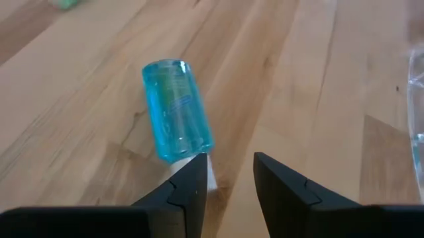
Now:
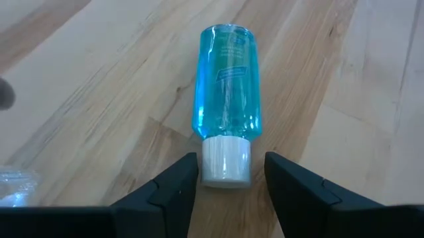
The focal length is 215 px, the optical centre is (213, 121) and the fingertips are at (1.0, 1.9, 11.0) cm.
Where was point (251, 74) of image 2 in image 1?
[194, 100]
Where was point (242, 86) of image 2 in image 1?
[191, 113]
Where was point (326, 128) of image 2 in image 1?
[260, 144]
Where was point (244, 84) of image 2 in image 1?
[191, 111]
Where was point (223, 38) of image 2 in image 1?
[165, 74]
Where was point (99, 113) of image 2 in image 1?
[61, 139]
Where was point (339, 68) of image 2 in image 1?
[271, 93]
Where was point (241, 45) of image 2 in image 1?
[181, 76]
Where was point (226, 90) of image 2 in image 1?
[179, 119]
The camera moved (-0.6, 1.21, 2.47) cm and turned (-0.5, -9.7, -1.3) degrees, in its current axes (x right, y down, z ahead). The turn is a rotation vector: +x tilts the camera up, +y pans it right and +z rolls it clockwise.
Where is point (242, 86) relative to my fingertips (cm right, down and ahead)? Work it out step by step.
Match in image 1: (191, 113)
Lens distortion: small
Without the rotation = (191, 113) rotated by (0.5, 9.7, 1.3) degrees = (228, 111)
Disparity in y = 111 − 86 = 25 px
Pixels from centre = 111 − 121 = -10 px
Depth = (focal length × move down − pixels from centre × move ahead) / disparity = (215 × 1.21 − (-10) × 2.47) / 25 = (260.15 − (-24.7)) / 25 = 284.85 / 25 = 11.4 cm
Right of the camera = (x − centre x) × depth / focal length = (242 − 213) × 11.4 / 215 = 1.5 cm
Down from the camera = (y − centre y) × depth / focal length = (86 − 121) × 11.4 / 215 = -1.9 cm
From the fingertips = (right, down, depth) − fingertips = (1.5, -1.9, 11.4) − (1.0, 1.9, 11.0) = (0.5, -3.8, 0.4) cm
Between the fingers? no
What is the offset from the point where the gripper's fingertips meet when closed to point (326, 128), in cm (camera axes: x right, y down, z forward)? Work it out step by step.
Match in image 1: (260, 144)
Lens distortion: small
Without the rotation = (260, 144) rotated by (0.5, 9.7, 1.3) degrees = (299, 145)
Disparity in x = 299 − 326 = -27 px
Pixels from centre = 299 − 213 = 86 px
Depth = (focal length × move right − pixels from centre × move ahead) / disparity = (215 × (-0.6) − 86 × 2.47) / (-27) = (-129 − 212.42) / (-27) = -341.42 / (-27) = 12.6 cm
Right of the camera = (x − centre x) × depth / focal length = (326 − 213) × 12.6 / 215 = 6.6 cm
Down from the camera = (y − centre y) × depth / focal length = (128 − 121) × 12.6 / 215 = 0.4 cm
From the fingertips = (right, down, depth) − fingertips = (6.6, 0.4, 12.6) − (1.0, 1.9, 11.0) = (5.6, -1.5, 1.6) cm
Between the fingers? no
